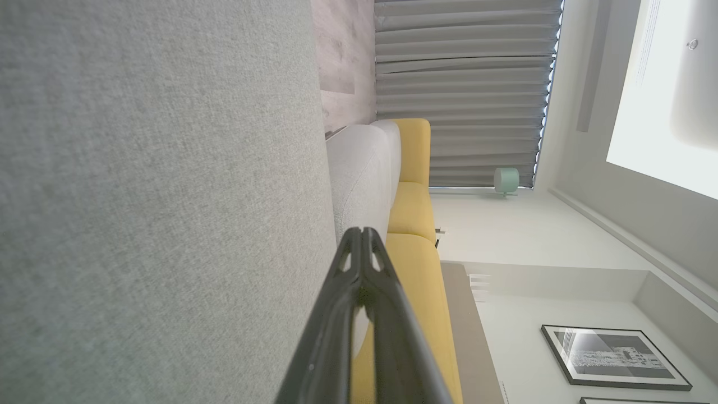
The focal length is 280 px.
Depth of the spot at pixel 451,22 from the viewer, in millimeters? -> That's 3033 mm.
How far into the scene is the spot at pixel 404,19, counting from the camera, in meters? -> It's roughly 3.095 m from the lens.
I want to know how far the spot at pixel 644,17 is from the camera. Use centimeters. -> 199.6 cm or so.
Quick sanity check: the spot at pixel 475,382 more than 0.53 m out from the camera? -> yes
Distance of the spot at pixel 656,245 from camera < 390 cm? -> yes
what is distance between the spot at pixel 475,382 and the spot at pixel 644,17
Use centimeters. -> It's about 302.1 cm.
